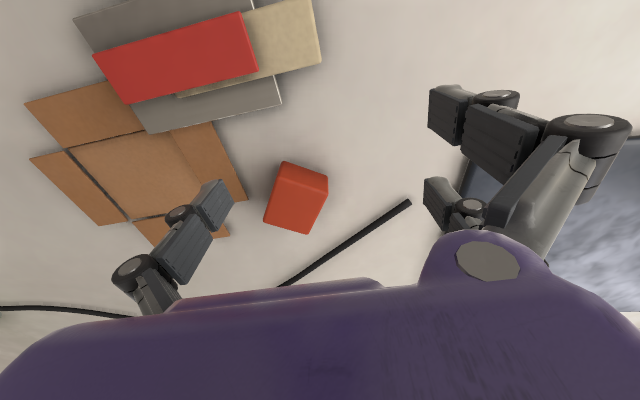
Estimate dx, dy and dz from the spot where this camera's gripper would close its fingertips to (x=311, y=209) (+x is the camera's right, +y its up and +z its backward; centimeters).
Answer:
(-1.1, -2.8, -11.3)

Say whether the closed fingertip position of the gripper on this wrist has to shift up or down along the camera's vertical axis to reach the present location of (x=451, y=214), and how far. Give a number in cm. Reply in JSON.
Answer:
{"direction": "down", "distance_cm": 2.5}

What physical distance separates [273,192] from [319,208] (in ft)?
0.178

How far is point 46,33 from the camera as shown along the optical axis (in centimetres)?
20.0

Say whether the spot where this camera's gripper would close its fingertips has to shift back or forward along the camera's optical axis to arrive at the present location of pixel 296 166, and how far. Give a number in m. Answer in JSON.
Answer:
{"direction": "forward", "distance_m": 0.120}

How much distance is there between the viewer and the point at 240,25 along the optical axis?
170mm

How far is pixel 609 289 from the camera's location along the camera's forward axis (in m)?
0.389

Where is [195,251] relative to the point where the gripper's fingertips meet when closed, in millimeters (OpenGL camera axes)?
(-64, -43, 32)

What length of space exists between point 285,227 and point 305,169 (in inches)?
2.92

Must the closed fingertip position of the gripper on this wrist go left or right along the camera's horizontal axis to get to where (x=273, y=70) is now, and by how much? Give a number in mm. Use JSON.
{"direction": "left", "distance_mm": 42}

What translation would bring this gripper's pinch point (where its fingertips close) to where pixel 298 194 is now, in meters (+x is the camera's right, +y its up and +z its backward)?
(-0.024, -0.011, -0.101)

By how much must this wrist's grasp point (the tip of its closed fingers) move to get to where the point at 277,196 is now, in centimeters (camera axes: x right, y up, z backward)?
(-4.8, -1.3, -10.3)

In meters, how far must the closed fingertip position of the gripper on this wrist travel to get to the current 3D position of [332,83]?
0.123

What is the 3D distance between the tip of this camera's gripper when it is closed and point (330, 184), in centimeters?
14.3

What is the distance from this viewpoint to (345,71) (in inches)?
8.46

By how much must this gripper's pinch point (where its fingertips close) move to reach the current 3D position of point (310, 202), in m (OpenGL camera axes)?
(-0.012, -0.020, -0.107)

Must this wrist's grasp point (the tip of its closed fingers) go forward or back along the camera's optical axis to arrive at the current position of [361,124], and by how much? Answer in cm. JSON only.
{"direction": "forward", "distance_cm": 9.8}

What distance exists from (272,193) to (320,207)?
0.056m

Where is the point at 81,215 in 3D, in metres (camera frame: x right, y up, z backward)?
(-0.341, -0.022, -0.324)

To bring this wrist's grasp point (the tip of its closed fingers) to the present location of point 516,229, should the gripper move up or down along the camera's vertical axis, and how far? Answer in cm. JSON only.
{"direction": "down", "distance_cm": 2.3}
